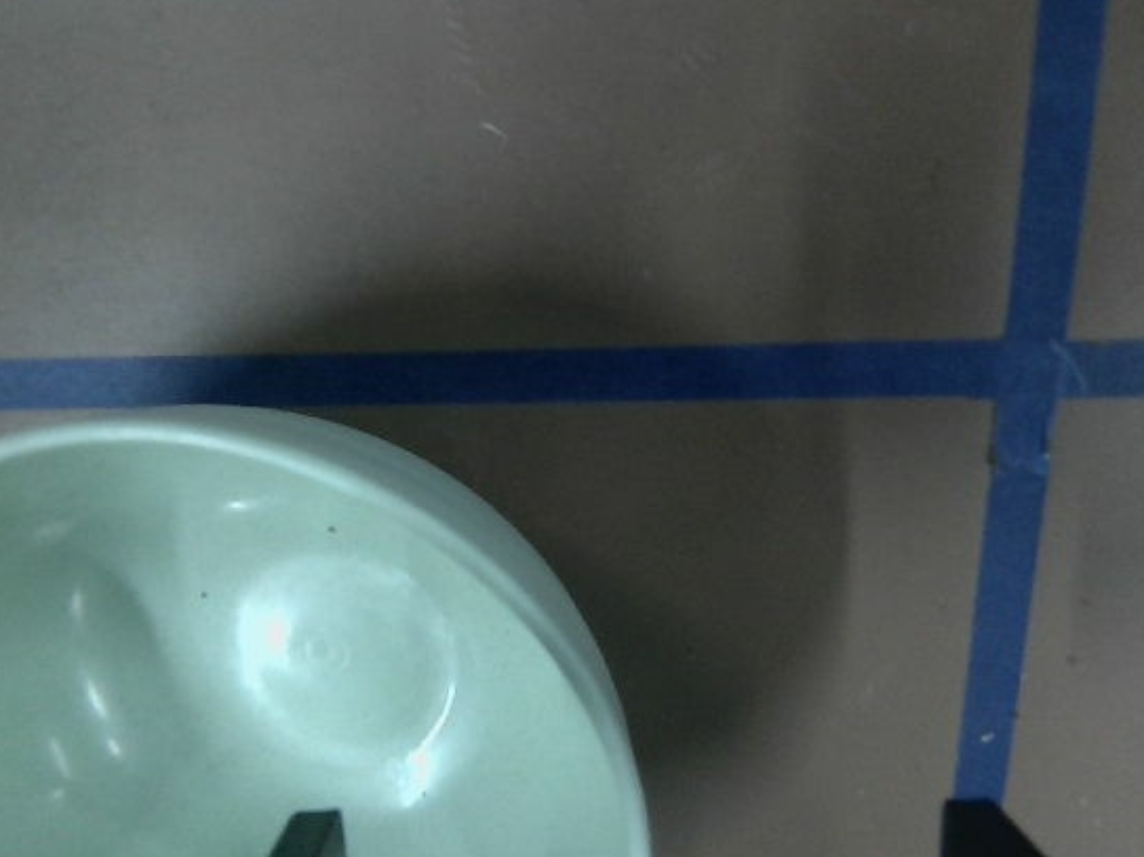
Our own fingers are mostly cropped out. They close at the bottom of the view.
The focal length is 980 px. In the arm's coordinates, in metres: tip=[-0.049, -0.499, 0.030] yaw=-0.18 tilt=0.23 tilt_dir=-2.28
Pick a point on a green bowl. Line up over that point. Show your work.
Green bowl: at (188, 626)
Where the gripper would land: (637, 829)
Offset right in the image ≈ -0.090 m
Offset up in the image ≈ 0.020 m
Image right, in the arm's axes = (cos(yaw), sin(yaw)) = (cos(-0.18), sin(-0.18)) = (0.984, -0.179)
Image up, in the arm's axes = (-sin(yaw), cos(yaw)) = (0.179, 0.984)
Move = offset right × image right + offset up × image up = -0.090 × (0.984, -0.179) + 0.020 × (0.179, 0.984) = (-0.085, 0.036) m
New position = tip + move = (-0.049, -0.499) + (-0.085, 0.036) = (-0.134, -0.463) m
Distance to move = √((-0.085)² + 0.036²) = 0.092 m
Lined up already (within 0.02 m)? 0.092 ≥ 0.02, so no
